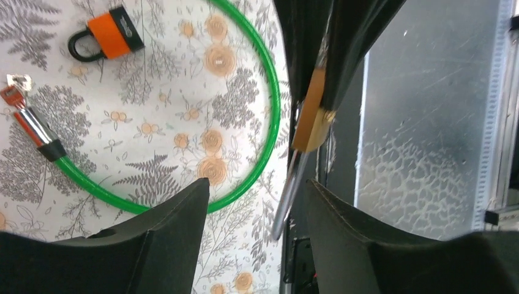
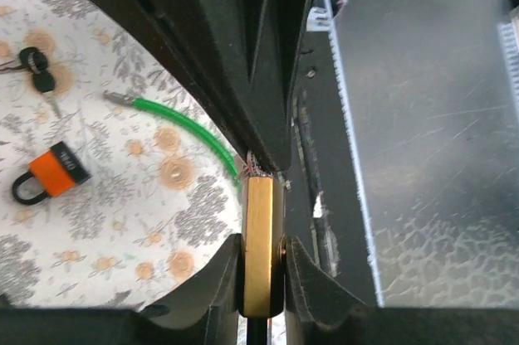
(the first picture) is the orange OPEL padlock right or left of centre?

left

